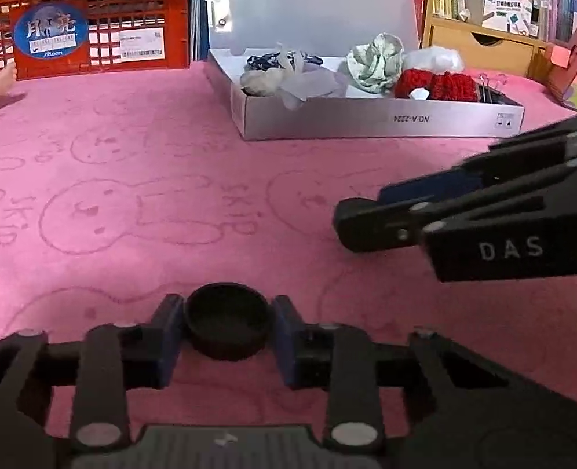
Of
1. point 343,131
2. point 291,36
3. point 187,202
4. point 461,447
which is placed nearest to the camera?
point 461,447

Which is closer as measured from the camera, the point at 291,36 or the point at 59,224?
the point at 59,224

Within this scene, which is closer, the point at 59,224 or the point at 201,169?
the point at 59,224

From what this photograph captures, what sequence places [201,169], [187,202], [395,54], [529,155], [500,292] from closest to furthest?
[529,155] < [500,292] < [187,202] < [201,169] < [395,54]

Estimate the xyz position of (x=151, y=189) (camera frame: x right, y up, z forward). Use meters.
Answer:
(-0.084, 0.028, 0.258)

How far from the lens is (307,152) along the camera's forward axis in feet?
1.056

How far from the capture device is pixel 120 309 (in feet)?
0.564

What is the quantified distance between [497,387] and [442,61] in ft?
1.396

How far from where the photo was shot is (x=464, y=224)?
128 mm

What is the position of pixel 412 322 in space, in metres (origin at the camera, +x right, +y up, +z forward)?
(0.055, -0.039, 0.184)

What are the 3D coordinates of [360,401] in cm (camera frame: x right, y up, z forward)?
(1.4, -3.0, 7.4)

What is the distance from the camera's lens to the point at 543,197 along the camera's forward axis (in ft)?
0.376

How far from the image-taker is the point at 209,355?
15.3 centimetres

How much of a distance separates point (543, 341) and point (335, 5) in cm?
51.3

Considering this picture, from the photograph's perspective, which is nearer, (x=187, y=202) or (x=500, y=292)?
(x=500, y=292)

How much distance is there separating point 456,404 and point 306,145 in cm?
28.2

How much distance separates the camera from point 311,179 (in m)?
0.286

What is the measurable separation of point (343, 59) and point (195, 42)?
7.76 inches

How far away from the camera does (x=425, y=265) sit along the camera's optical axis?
0.717ft

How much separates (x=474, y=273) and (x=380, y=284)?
0.077 metres

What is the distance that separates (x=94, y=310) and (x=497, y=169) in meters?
0.192

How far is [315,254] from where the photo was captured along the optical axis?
0.720ft

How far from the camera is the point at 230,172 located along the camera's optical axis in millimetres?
283
